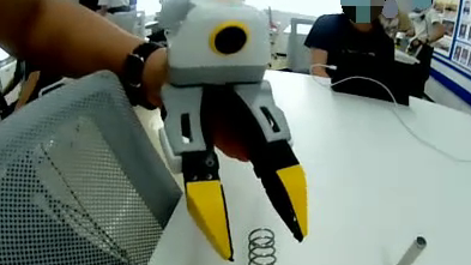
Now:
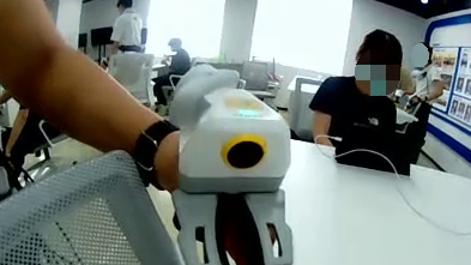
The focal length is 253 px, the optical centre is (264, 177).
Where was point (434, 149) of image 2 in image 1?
[437, 93]
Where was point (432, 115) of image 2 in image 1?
[434, 60]
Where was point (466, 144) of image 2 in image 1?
[470, 90]
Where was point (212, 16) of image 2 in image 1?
out of view
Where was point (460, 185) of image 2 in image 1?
[462, 118]
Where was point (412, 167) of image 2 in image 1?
[412, 98]
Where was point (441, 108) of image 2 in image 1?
[444, 53]
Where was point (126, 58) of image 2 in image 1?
[116, 18]
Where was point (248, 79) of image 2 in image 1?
hidden
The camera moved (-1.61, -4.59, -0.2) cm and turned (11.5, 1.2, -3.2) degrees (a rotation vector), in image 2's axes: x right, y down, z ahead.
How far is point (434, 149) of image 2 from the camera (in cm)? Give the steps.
Same point in image 1: (437, 93)
Lens distortion: too large to triangulate
Depth ≈ 327.8 cm
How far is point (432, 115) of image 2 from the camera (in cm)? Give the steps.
Same point in image 1: (434, 60)
Lens distortion: too large to triangulate
Depth ≈ 341.2 cm
